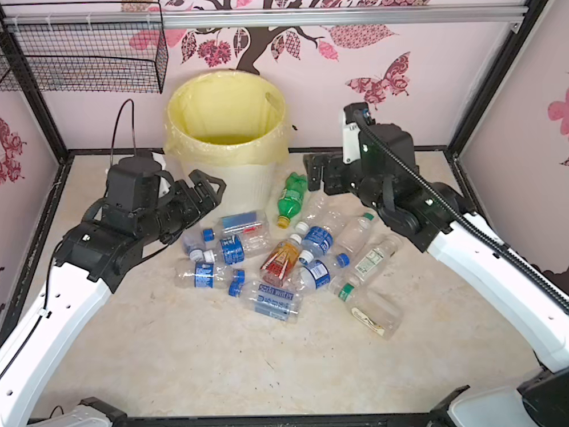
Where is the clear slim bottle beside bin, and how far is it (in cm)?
(193, 242), 101.2 cm
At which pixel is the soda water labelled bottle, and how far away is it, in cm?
(275, 302), 87.4 cm
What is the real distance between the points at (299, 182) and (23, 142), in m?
0.726
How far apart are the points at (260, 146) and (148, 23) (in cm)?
38.2
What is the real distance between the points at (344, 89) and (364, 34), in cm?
16.7
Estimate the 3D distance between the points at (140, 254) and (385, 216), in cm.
33.0
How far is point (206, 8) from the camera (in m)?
0.946
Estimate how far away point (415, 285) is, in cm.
95.7
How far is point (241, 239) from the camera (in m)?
0.968
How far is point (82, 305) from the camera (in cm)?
45.3
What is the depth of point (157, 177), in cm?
54.5
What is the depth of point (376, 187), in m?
0.584
